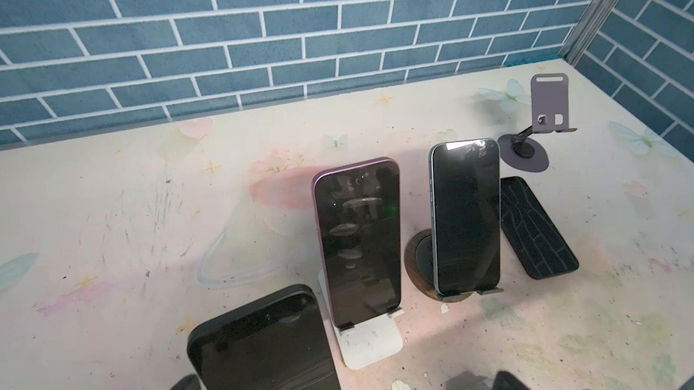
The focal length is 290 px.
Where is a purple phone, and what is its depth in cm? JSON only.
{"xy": [353, 191], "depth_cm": 22.3}
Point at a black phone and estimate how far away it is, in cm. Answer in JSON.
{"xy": [258, 352], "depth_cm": 16.5}
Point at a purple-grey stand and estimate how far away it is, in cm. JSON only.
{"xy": [522, 151], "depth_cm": 48.2}
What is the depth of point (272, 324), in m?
0.162
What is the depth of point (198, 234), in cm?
37.3
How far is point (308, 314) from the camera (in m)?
0.169
